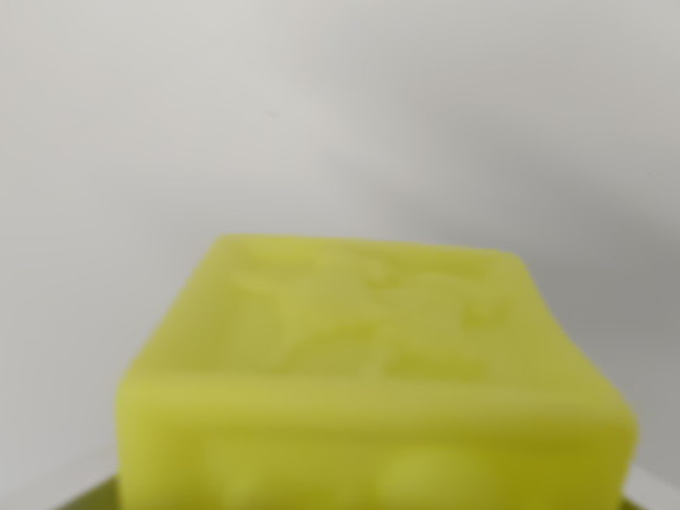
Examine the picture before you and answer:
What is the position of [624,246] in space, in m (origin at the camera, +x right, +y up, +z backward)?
(0.105, 0.003, -0.232)

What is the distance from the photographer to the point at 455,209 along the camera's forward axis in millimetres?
230

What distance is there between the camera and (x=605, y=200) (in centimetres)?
22.7

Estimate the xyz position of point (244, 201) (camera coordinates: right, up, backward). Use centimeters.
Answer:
(-3.5, 1.9, -23.2)

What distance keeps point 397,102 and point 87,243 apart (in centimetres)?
12.4

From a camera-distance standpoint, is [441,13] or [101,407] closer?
[441,13]

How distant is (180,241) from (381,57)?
0.098 metres

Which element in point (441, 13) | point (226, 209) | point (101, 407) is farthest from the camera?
point (101, 407)

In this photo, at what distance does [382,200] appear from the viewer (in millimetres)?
230

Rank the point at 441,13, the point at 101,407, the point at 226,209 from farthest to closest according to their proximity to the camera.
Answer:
the point at 101,407 → the point at 226,209 → the point at 441,13

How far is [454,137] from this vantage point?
0.222 meters

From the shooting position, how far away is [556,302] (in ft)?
0.785

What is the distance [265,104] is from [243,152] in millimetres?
19

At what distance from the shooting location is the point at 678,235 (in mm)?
230

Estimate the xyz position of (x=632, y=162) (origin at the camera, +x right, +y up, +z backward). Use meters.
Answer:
(0.104, 0.033, -0.223)

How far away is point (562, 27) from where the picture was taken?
0.210 m

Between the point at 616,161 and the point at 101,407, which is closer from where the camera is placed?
the point at 616,161

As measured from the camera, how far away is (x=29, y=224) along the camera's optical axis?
9.32 inches

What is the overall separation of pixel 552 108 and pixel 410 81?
0.165 ft

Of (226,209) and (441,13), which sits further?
(226,209)

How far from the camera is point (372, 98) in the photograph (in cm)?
21.9

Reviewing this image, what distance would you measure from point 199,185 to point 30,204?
6.1cm
